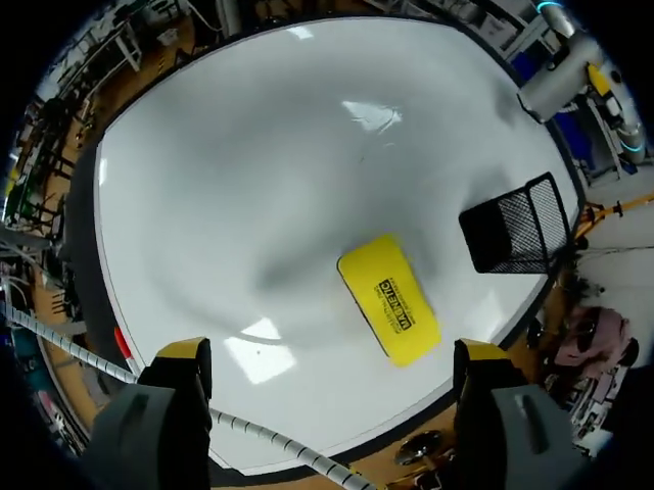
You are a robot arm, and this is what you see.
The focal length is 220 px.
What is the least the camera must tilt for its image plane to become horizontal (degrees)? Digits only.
7
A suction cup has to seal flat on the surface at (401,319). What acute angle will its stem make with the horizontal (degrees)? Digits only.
89
